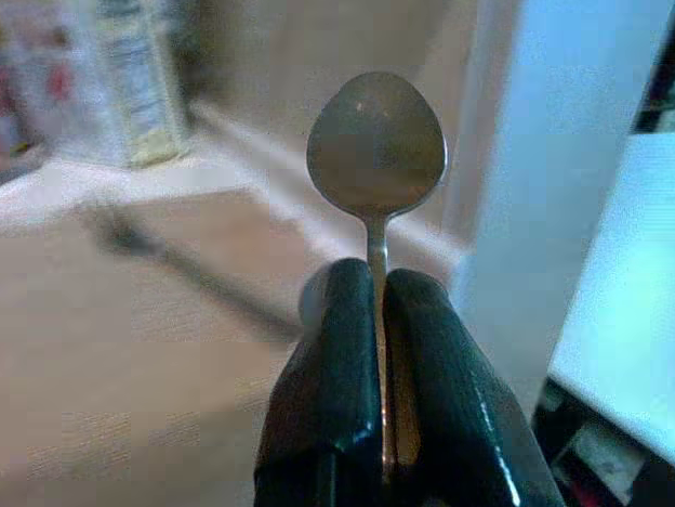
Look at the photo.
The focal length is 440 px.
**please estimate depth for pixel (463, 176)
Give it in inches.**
Roughly 7.8 inches from the viewpoint.

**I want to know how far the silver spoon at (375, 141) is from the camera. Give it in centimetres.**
Roughly 13.4 centimetres.

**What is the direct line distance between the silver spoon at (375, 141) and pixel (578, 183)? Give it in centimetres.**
roughly 13.4 centimetres

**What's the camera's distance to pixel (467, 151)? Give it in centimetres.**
It's roughly 19.4 centimetres from the lens.

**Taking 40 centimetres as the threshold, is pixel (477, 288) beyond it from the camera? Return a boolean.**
False

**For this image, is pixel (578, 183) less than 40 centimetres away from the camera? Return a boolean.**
True

